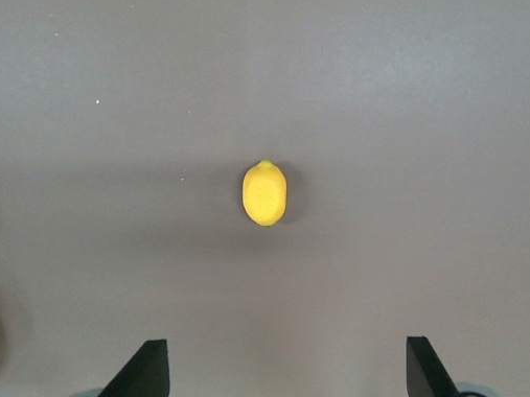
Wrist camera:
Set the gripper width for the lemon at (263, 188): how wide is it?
Around 5.8 cm

